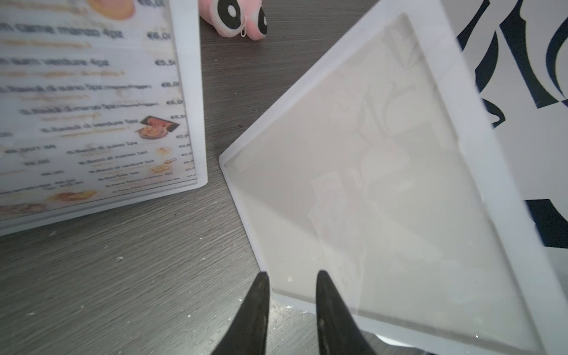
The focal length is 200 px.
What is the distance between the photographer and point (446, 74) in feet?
0.271

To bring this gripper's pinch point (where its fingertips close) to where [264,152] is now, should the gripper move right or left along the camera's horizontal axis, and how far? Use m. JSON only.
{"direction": "left", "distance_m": 0.022}

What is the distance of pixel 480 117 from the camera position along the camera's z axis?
79mm

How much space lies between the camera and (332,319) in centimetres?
6.7

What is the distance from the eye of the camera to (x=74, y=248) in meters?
0.170

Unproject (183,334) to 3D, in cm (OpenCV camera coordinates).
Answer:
(-10.1, 14.7, 19.0)

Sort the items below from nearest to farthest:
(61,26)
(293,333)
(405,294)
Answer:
(61,26) < (405,294) < (293,333)

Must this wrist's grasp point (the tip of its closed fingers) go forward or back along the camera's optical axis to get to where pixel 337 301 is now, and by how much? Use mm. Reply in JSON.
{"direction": "back", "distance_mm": 20}

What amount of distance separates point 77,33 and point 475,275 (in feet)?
0.635

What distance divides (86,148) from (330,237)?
0.168m

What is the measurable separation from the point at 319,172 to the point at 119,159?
0.459 feet

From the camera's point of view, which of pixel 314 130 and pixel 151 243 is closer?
pixel 314 130

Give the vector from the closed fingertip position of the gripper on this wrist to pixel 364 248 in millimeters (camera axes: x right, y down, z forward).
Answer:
(50, -2, 37)

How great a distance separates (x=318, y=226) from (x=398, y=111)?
96 millimetres

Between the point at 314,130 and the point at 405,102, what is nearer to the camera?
the point at 405,102

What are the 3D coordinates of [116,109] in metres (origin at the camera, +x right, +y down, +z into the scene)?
(-0.093, -0.031, 0.106)

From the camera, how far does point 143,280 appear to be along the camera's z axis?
18.5 cm

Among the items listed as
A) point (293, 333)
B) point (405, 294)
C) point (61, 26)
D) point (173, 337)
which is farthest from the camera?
point (293, 333)

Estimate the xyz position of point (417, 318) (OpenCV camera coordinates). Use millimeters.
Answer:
(76, 82, 117)

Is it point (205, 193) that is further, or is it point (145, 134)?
point (205, 193)

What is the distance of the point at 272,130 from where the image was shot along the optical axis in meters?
0.165

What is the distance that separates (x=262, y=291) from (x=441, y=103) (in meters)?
0.106

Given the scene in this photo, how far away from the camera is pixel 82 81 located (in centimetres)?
8.9

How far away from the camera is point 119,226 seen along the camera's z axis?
0.609ft

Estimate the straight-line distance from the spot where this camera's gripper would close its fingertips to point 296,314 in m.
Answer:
0.180

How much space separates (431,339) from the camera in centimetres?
11.4

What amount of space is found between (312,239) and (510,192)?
0.390 ft
